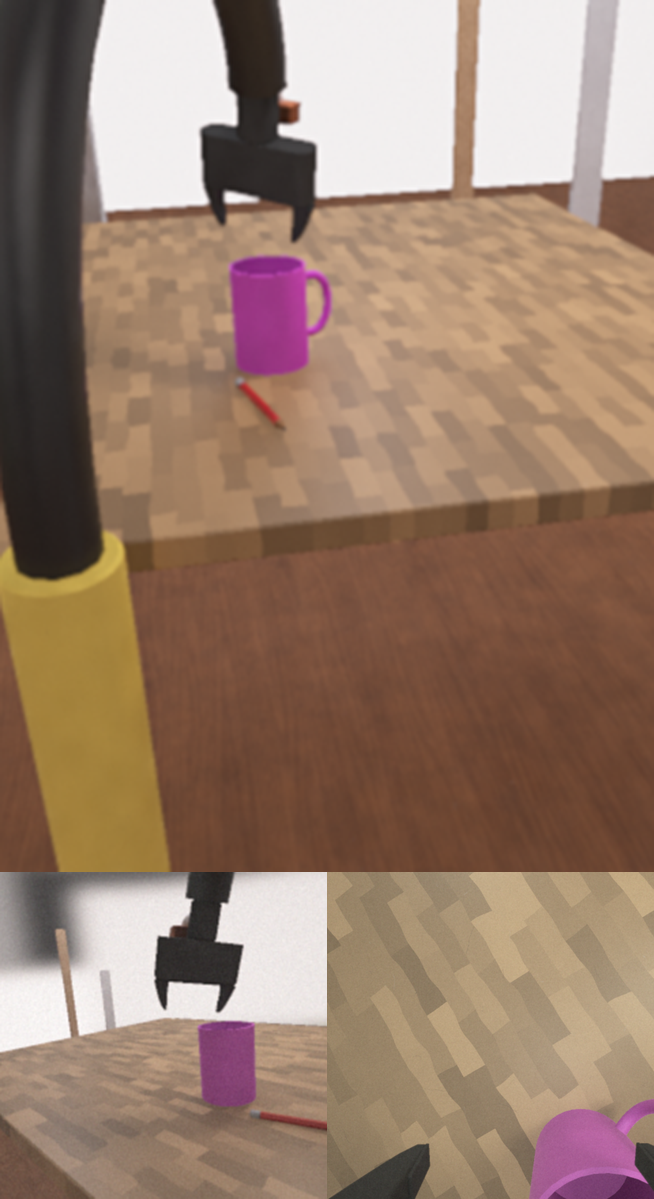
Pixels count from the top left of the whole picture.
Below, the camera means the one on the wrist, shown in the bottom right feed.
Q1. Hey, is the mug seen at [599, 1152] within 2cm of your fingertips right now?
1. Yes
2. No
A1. 2. No

